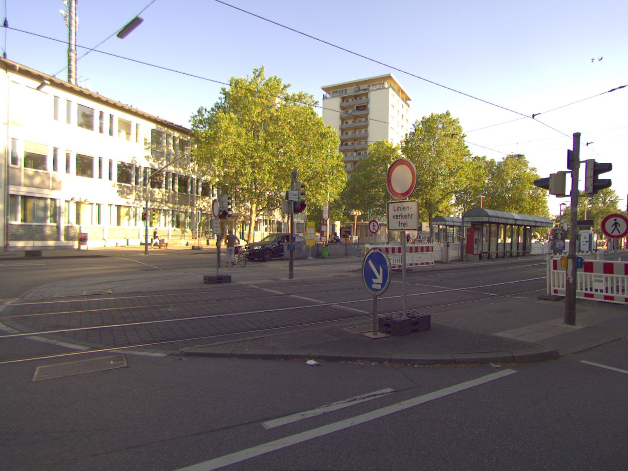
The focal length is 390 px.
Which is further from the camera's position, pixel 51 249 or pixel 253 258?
pixel 51 249

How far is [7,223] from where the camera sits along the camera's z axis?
1043 inches

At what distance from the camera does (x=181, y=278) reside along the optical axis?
41.6 feet

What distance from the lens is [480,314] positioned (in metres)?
7.30

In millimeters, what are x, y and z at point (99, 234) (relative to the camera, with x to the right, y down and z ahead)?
(-18200, -47, 32908)

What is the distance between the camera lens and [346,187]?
203 feet

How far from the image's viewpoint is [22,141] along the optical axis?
89.3ft

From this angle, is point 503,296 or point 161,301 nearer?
point 161,301

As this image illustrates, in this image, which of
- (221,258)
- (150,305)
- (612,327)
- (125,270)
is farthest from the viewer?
(221,258)

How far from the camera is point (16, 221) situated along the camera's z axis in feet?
88.5

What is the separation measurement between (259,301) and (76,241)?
28.3 metres

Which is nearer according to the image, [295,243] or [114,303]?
[114,303]

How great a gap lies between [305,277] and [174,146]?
107 ft

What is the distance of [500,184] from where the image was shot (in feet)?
252

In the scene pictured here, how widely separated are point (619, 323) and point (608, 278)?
7.84 metres

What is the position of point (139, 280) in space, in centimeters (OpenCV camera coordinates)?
(-538, 135, 1198)

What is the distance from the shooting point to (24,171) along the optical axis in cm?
2742

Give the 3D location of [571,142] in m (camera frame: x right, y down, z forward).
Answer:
(4.63, -1.60, 6.91)

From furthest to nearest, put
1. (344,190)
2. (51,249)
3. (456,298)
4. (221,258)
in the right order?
(344,190) → (51,249) → (221,258) → (456,298)

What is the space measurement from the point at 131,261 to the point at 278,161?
25.6 meters

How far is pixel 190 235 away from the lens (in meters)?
43.1

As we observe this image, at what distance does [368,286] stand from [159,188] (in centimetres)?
3731

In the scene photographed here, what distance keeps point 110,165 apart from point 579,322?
35770 mm
